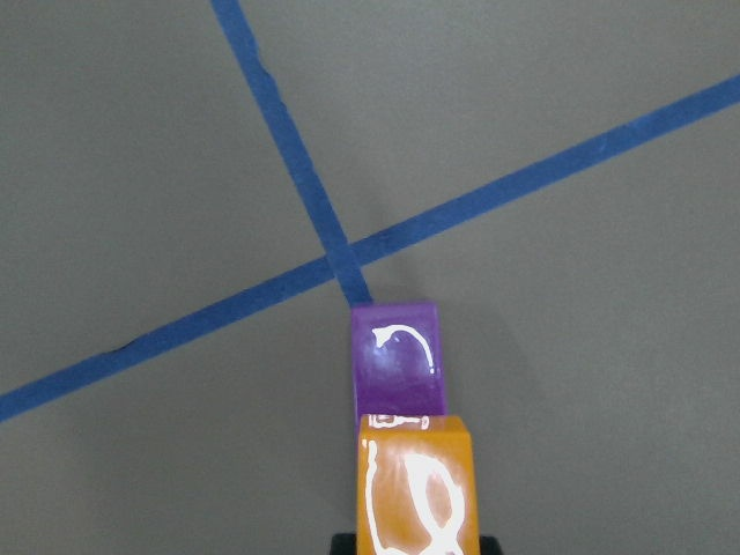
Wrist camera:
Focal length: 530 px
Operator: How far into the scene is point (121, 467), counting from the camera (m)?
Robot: about 0.218 meters
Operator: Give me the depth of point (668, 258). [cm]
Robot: about 20.8 centimeters
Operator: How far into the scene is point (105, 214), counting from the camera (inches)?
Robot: about 8.5 inches
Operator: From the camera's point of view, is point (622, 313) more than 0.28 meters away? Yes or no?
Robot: no
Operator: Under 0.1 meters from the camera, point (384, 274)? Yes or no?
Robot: no
